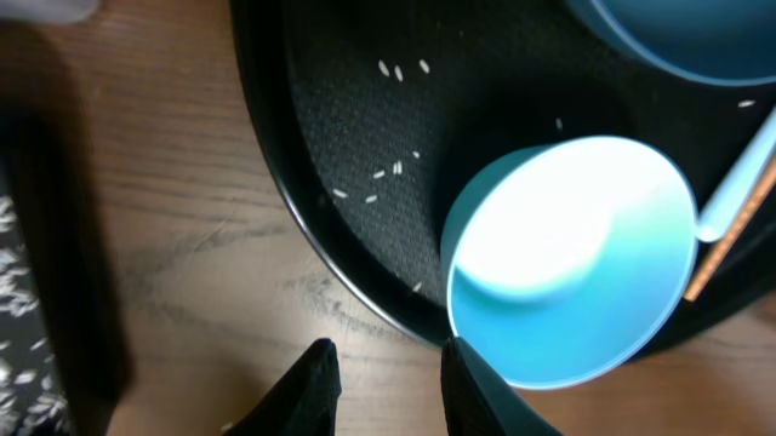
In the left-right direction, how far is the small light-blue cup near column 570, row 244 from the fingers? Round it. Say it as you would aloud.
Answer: Ten centimetres right.
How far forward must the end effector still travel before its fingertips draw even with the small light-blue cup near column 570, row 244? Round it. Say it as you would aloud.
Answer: Twelve centimetres.
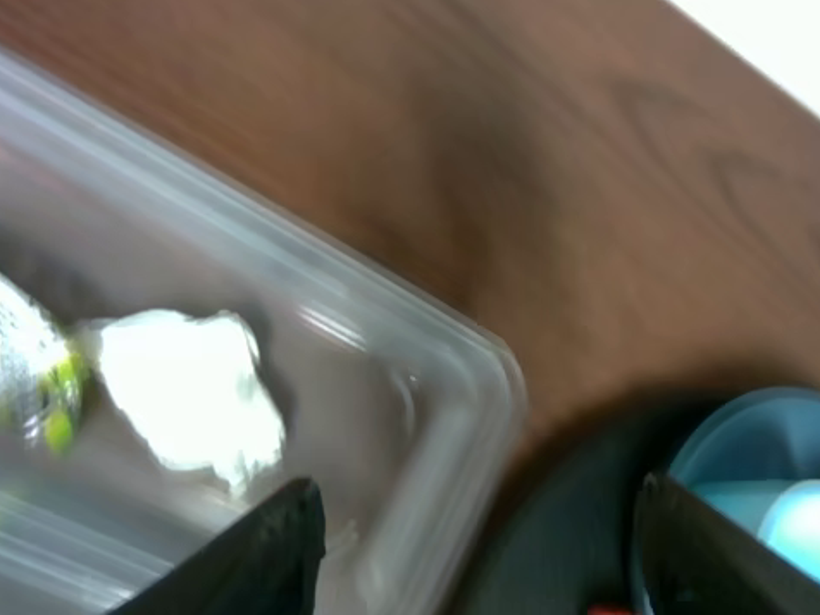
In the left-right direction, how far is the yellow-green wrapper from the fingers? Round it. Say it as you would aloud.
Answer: Eighteen centimetres left.
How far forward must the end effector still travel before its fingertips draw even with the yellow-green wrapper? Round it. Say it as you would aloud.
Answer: Eleven centimetres.
